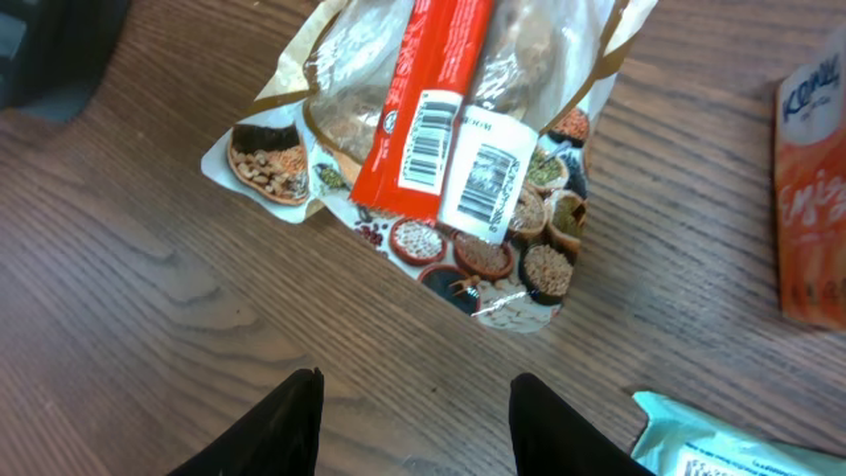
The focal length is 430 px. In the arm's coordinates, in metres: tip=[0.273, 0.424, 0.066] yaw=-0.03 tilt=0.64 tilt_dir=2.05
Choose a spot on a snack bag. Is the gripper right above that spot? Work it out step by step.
Snack bag: pixel (809, 106)
Spot straight below the gripper: (486, 350)
Error right in the image ~ 0.096 m
Error up in the image ~ 0.073 m
Image right, in the arm's axes = (cos(yaw), sin(yaw)) = (cos(-0.03), sin(-0.03)) = (1.000, -0.030)
Image up, in the arm's axes = (-sin(yaw), cos(yaw)) = (0.030, 1.000)
Move = error right * image right + error up * image up = 0.096 * (1.000, -0.030) + 0.073 * (0.030, 1.000) = (0.098, 0.070) m
Target = tip + move = (0.273, 0.424) + (0.098, 0.070) = (0.371, 0.494) m
Distance to move = sqrt(0.098**2 + 0.070**2) = 0.120 m
Lined up (within 0.02 m)? 0.120 >= 0.02, so no
